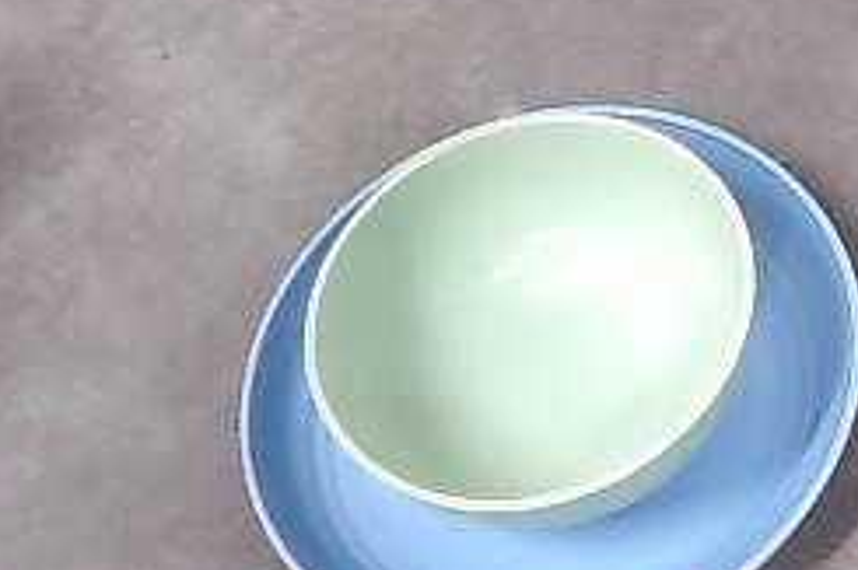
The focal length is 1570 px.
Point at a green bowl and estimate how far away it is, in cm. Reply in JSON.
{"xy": [527, 316], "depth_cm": 51.4}
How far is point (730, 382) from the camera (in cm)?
44.9
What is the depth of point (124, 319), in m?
0.565
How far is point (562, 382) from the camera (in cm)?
50.3
